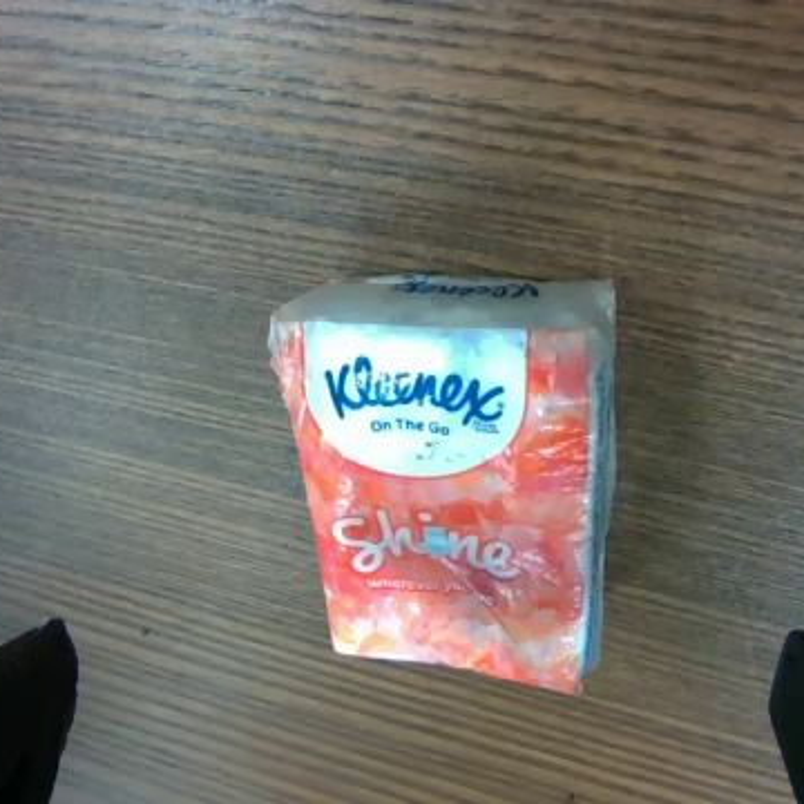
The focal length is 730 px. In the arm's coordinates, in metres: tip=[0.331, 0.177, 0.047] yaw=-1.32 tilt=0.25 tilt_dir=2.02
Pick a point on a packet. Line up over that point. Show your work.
Packet: pixel (443, 369)
Spot straight below the gripper: (465, 537)
Gap right in the image ≈ -0.005 m
Gap up in the image ≈ 0.030 m
Image right, in the arm's axes = (cos(yaw), sin(yaw)) = (cos(-1.32), sin(-1.32)) = (0.248, -0.969)
Image up, in the arm's axes = (-sin(yaw), cos(yaw)) = (0.969, 0.248)
Move = gap right × image right + gap up × image up = -0.005 × (0.248, -0.969) + 0.030 × (0.969, 0.248) = (0.028, 0.012) m
Goal = tip + move = (0.331, 0.177) + (0.028, 0.012) = (0.359, 0.189) m
Distance to move = √(0.028² + 0.012²) = 0.030 m
Lined up before the move (within 0.02 m)? 0.030 ≥ 0.02, so no
